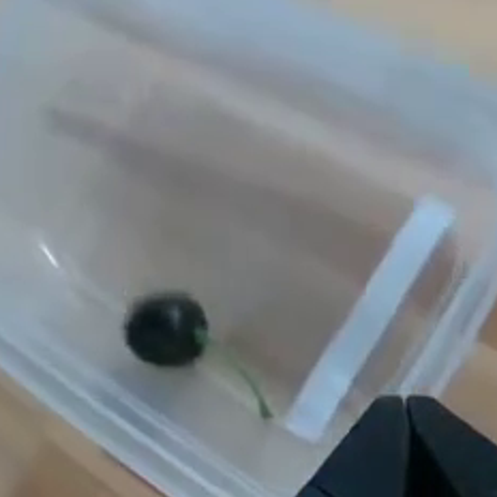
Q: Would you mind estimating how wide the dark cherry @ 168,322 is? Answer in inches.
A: My estimate is 1 inch.
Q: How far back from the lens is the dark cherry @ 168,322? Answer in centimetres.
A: Approximately 23 centimetres.
